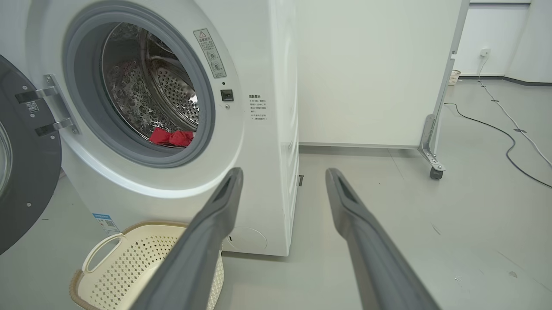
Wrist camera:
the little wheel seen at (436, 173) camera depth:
32.1 in
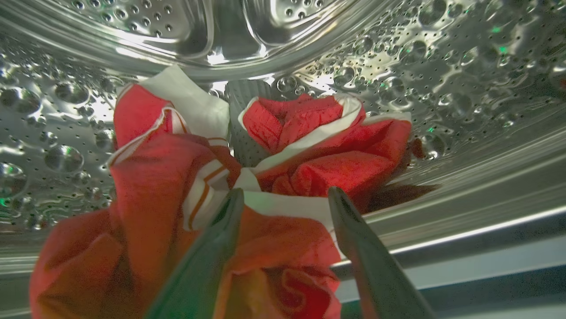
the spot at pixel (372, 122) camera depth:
8.4 in
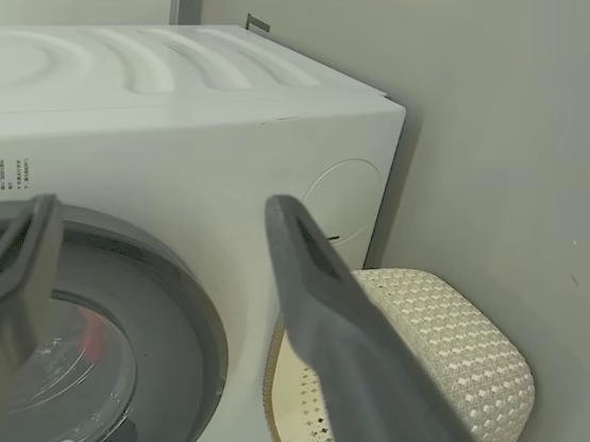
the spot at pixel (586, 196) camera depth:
17.8 in
